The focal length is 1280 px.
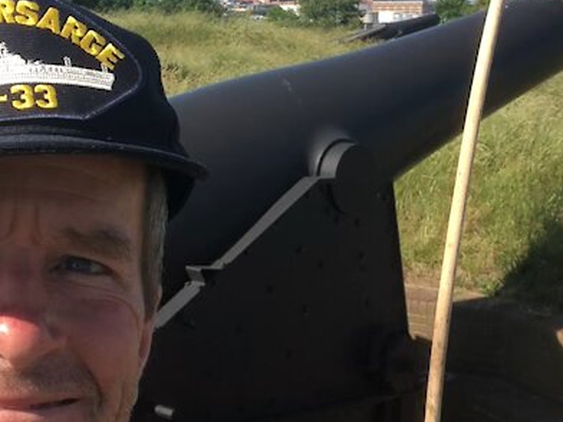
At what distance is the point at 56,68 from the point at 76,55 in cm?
2

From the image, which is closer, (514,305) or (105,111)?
(105,111)

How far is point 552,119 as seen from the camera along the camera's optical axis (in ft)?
30.3

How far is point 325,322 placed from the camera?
4.83m

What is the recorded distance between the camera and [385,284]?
5.01 m

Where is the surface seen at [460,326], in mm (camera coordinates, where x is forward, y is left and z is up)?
(6554, -911, -590)

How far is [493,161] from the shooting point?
844 cm

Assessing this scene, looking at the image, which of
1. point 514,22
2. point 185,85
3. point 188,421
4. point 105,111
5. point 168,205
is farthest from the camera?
point 185,85

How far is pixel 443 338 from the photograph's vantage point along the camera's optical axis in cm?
141

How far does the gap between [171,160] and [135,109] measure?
0.06 metres

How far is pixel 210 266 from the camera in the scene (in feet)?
14.4

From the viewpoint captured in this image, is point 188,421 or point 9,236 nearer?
point 9,236

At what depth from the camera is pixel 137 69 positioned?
3.79ft

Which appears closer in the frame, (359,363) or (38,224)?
(38,224)

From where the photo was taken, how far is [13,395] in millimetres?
1097

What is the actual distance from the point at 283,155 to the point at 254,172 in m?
0.17

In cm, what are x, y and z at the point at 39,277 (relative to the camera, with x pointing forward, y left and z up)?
(114, 22, -6)

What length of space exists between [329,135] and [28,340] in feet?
12.6

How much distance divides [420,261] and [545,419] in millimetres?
2204

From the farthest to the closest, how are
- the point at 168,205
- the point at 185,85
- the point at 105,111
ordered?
the point at 185,85 > the point at 168,205 > the point at 105,111

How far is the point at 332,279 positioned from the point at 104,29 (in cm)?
369

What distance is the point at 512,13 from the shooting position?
6.33 meters

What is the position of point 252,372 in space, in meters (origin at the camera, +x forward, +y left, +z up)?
(4.58, 0.11, -0.58)
